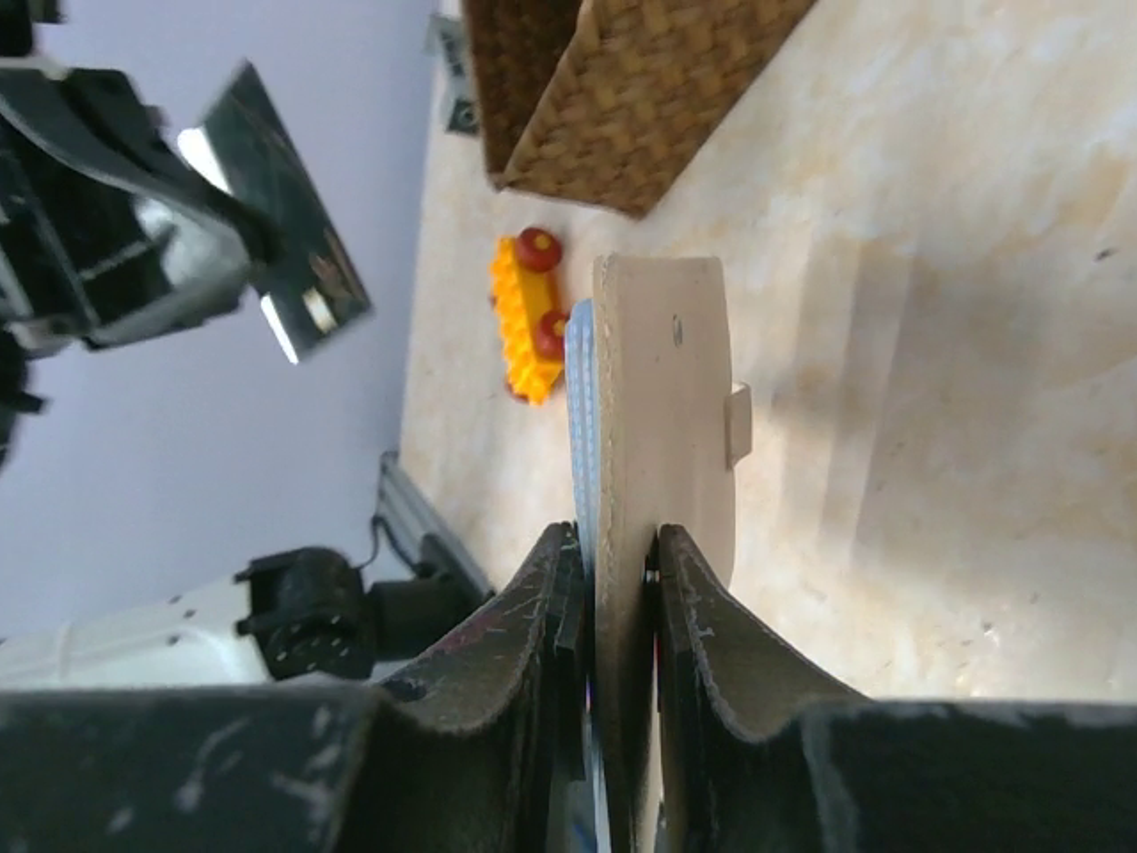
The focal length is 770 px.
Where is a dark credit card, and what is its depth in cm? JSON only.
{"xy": [311, 288], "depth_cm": 25.5}
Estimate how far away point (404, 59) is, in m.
0.765
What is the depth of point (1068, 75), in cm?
20.1
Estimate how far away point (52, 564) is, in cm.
73.2
